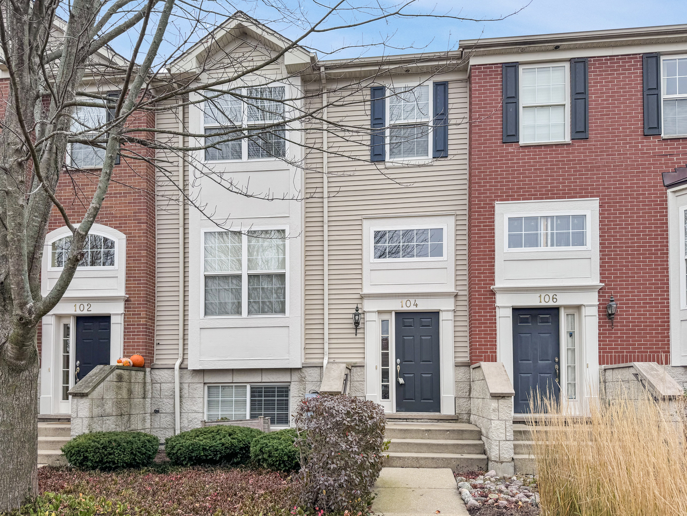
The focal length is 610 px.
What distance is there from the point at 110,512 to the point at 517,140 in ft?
27.9

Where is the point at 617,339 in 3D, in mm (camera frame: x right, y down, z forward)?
(4588, 1364, 10164)

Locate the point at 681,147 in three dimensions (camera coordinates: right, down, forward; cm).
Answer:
(577, -187, 1033)

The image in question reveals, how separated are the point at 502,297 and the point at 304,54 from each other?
568 centimetres

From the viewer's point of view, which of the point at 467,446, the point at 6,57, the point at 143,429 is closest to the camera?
the point at 6,57

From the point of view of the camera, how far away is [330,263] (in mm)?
11438

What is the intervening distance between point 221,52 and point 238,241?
12.5 feet

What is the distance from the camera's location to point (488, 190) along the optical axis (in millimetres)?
10680

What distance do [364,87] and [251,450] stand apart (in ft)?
17.0

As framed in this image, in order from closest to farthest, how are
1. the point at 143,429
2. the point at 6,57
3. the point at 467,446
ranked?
1. the point at 6,57
2. the point at 467,446
3. the point at 143,429

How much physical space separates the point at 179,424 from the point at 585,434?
813cm

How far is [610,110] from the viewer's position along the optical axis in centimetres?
1052

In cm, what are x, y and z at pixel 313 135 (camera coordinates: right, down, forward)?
(-58, -237, 1172)

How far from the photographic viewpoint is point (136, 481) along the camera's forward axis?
7.75 meters

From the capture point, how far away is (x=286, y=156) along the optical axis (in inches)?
438

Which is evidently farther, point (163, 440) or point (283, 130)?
point (163, 440)

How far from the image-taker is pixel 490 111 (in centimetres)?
1078

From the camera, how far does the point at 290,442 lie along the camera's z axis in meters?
8.09

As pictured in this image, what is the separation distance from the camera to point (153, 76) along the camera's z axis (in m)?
5.78

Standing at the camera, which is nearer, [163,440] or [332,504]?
[332,504]

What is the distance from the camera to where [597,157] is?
10.5 metres

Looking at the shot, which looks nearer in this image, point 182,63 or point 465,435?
point 465,435

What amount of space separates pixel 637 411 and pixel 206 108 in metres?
9.07
